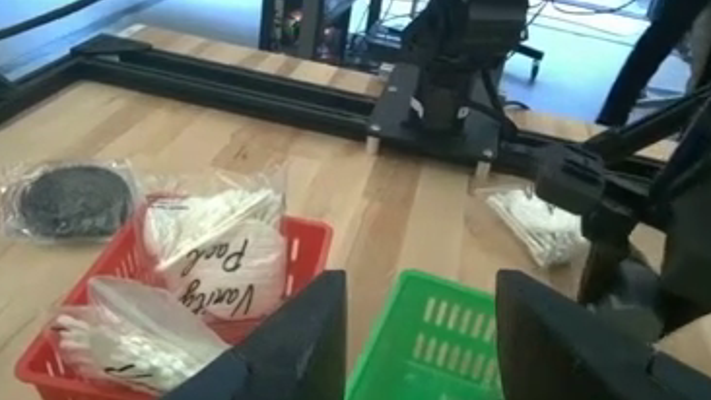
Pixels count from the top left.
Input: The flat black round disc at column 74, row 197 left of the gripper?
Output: Yes
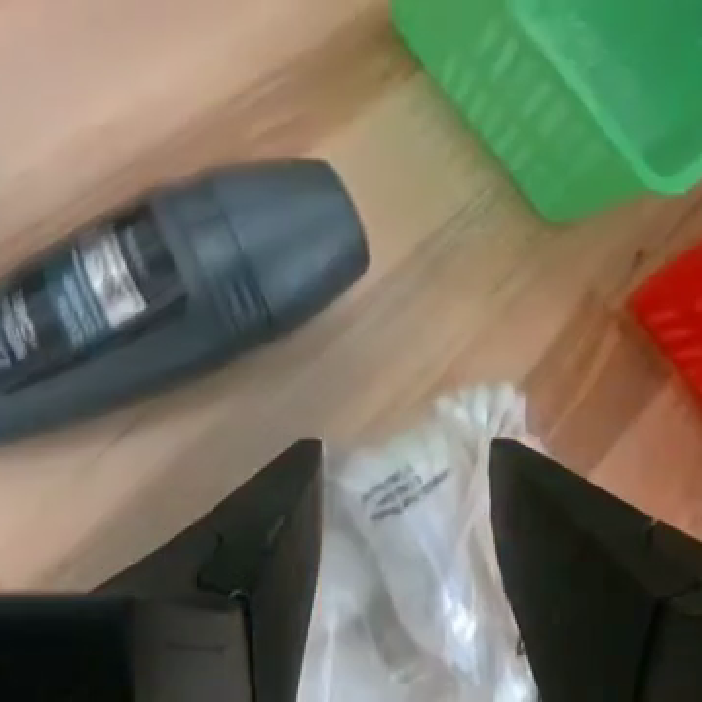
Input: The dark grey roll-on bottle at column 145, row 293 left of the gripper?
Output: Yes
